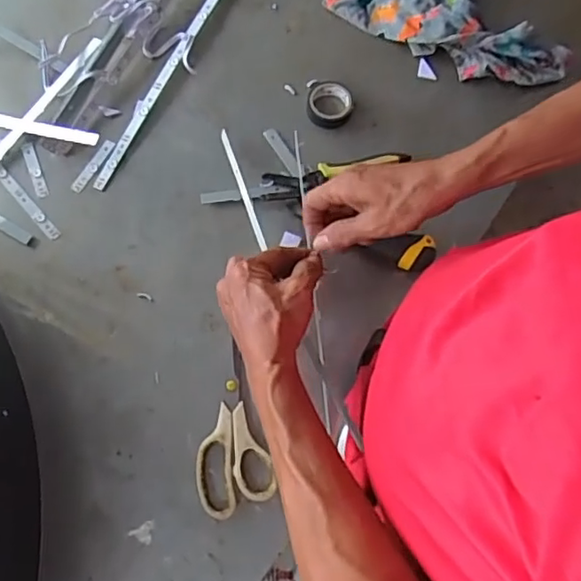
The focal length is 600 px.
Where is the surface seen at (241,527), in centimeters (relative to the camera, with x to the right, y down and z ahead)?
(-4.8, 22.1, 58.2)

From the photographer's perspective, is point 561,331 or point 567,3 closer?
point 561,331

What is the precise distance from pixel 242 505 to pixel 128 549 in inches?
4.54

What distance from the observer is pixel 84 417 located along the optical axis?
23.57 inches

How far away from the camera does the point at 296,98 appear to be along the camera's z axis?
72.0cm

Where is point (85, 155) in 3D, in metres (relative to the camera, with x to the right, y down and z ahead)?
(-0.243, -0.159, 0.673)

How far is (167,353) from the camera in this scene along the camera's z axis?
623 millimetres

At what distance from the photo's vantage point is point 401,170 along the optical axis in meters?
0.51

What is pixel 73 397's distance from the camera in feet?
1.98

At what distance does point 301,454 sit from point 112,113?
47.2 centimetres

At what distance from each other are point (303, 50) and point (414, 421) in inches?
20.57

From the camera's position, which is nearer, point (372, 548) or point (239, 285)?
point (372, 548)

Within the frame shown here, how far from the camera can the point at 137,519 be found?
0.58 metres

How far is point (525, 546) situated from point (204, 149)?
0.52m

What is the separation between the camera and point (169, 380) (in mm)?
616

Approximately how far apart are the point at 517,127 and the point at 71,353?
0.47 meters

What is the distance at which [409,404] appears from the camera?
0.41m

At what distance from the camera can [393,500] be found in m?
0.42

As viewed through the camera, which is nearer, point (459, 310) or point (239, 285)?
point (459, 310)

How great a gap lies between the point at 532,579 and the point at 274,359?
0.723ft

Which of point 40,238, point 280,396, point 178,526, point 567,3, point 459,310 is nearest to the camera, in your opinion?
point 459,310

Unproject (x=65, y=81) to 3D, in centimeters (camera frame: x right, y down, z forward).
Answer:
(-27.4, -25.5, 68.1)

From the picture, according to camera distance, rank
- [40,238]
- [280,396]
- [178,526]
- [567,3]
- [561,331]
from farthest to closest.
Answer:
[567,3], [40,238], [178,526], [280,396], [561,331]
